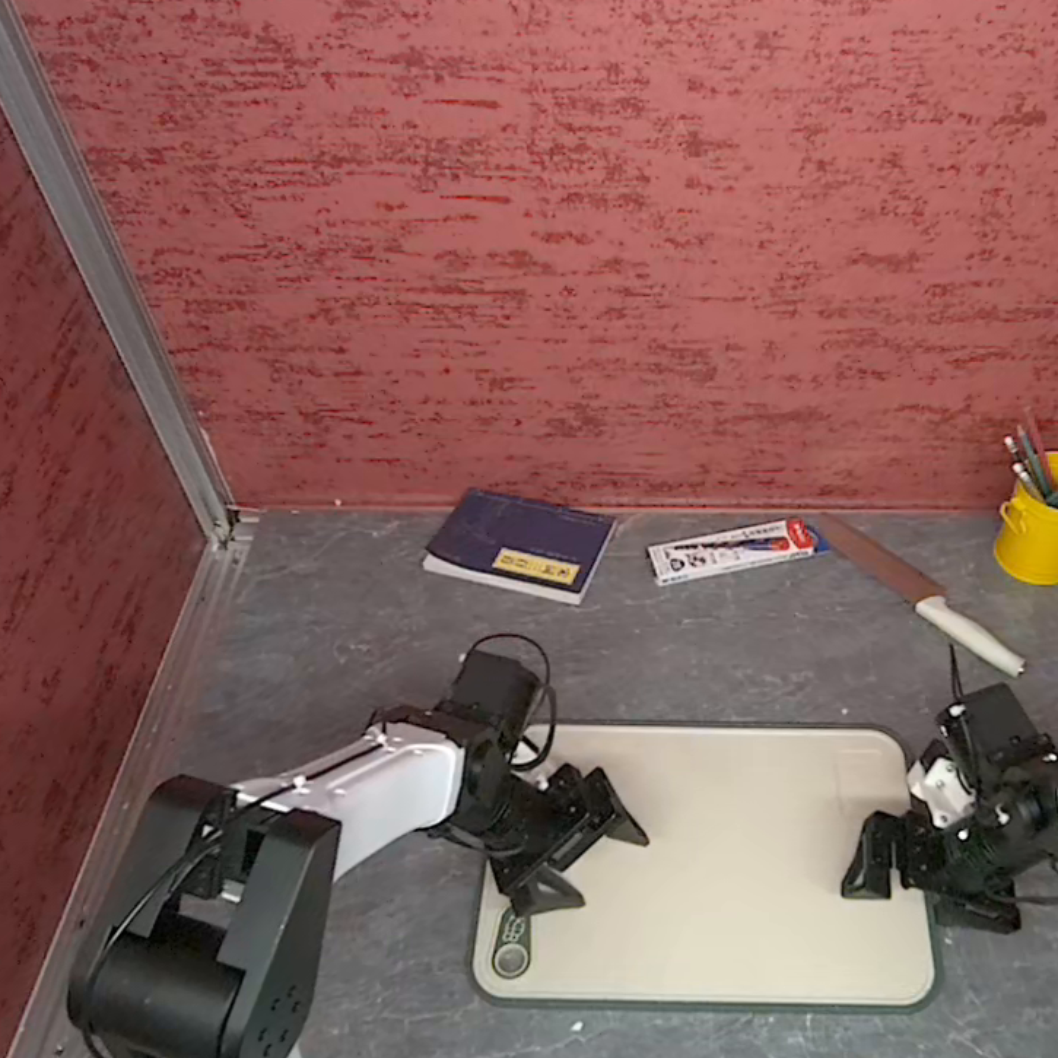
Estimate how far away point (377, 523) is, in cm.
122.9
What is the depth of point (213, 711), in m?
1.068
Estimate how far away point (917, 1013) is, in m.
0.870
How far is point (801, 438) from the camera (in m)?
1.189
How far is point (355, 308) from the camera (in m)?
1.056
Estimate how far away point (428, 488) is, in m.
1.238
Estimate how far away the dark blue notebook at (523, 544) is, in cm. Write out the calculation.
Real size ≈ 18.7 cm
Endpoints: (446, 523), (600, 564)
Size in pixels = √((600 - 446)² + (564 - 523)²) = 159 px
Focal length ≈ 1060 px
Distance = focal length × real size / size in pixels = 1060 × 18.7 / 159 = 124.7 cm
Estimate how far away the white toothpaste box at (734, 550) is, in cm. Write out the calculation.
Real size ≈ 20.5 cm
Endpoints: (648, 568), (820, 531)
Size in pixels = √((820 - 648)² + (568 - 531)²) = 176 px
Distance = focal length × real size / size in pixels = 1060 × 20.5 / 176 = 123.5 cm
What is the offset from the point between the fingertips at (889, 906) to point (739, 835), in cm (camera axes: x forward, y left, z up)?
5.5, 12.6, 5.0
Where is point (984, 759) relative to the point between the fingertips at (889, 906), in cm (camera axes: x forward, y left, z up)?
-14.9, -3.9, 14.8
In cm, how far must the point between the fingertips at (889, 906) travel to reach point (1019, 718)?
23.2
